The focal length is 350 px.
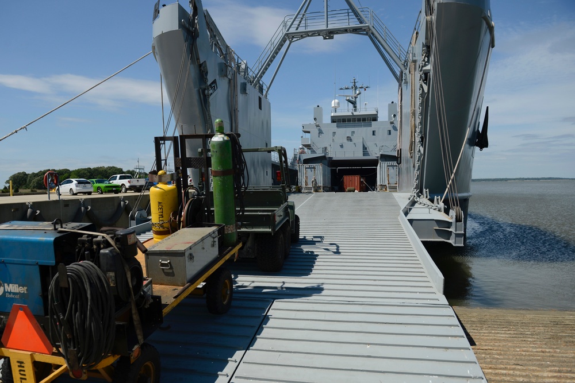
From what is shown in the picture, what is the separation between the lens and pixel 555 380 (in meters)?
4.61

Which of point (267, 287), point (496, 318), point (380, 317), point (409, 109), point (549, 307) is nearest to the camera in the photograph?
point (380, 317)

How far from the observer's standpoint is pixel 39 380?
3.04m

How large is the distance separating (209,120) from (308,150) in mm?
18433

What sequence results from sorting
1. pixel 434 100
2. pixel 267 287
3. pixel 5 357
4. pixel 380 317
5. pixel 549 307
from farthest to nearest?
1. pixel 434 100
2. pixel 549 307
3. pixel 267 287
4. pixel 380 317
5. pixel 5 357

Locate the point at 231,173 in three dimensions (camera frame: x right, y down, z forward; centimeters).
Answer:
(-83, -27, 521)

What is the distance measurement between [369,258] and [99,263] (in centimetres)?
607

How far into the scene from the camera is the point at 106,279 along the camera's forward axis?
2.64 meters

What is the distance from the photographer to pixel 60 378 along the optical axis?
354 cm

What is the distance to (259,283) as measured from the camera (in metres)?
6.32

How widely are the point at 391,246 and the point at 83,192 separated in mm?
20449

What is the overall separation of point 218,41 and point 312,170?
11.5 metres

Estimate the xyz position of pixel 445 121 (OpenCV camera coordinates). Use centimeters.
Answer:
(551, -244, 1229)

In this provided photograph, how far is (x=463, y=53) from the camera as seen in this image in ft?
37.4

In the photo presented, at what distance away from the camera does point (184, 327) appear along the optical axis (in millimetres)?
4586

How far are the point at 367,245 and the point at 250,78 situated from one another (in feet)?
51.5

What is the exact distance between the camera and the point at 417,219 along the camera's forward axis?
10.3 metres

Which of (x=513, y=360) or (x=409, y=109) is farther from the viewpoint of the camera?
(x=409, y=109)

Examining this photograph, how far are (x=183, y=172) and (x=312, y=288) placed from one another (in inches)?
115

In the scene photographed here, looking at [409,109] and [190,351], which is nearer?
[190,351]

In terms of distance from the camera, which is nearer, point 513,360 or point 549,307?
point 513,360

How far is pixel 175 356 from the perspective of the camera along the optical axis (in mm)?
3959

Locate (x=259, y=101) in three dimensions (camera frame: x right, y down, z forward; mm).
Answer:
(-1810, -5742, 22453)
